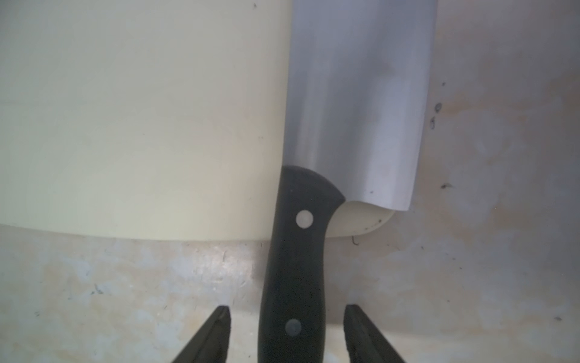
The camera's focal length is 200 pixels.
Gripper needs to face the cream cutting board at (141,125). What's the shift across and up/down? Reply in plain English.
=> In the plane at right angles to the fingers, the tool must move to align with the cream cutting board at (141,125) by 0.08 metres to the left and 0.07 metres up.
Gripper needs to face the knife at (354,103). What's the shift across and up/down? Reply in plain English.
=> In the plane at right angles to the fingers, the tool must move to align with the knife at (354,103) by 0.03 metres to the right and 0.08 metres up.
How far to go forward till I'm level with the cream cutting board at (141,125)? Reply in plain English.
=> Along where the gripper points, the separation between its tips and the cream cutting board at (141,125) is 0.05 metres.
